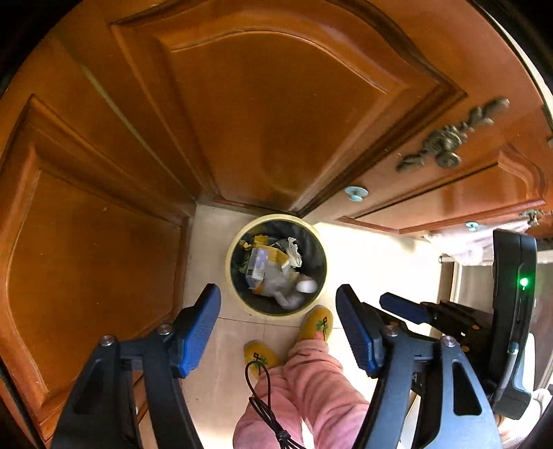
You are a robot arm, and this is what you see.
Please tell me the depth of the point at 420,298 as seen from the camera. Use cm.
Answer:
76.6 centimetres
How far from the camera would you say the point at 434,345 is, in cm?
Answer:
6.2 centimetres
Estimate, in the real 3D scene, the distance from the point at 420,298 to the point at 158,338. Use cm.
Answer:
101.8 centimetres
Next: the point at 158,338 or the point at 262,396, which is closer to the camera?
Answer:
the point at 158,338
